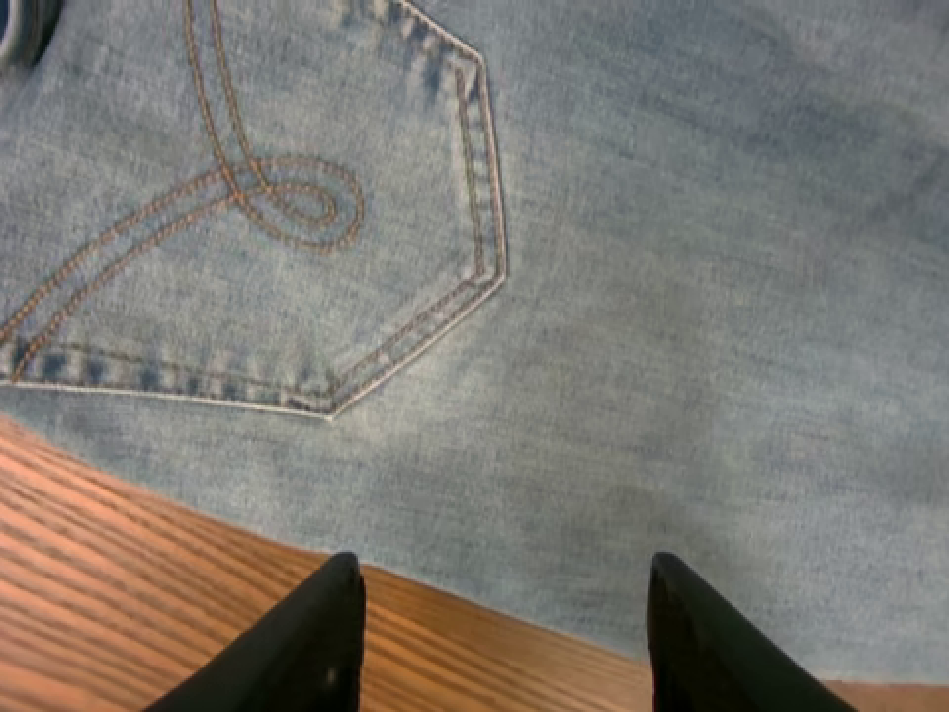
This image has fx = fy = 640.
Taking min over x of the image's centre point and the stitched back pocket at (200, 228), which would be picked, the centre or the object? the object
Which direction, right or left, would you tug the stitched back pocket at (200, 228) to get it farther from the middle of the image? left
